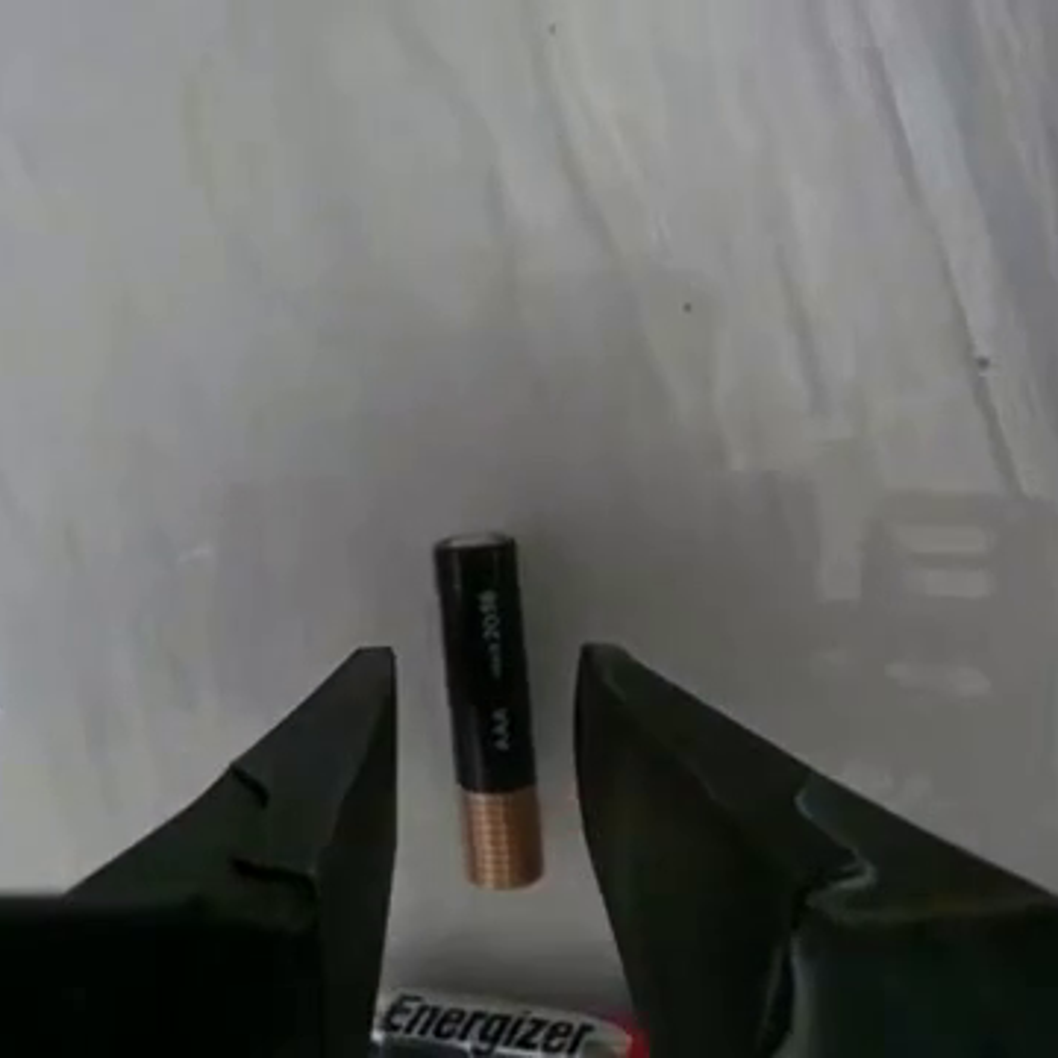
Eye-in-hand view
The depth at the dark battery is 4 inches.
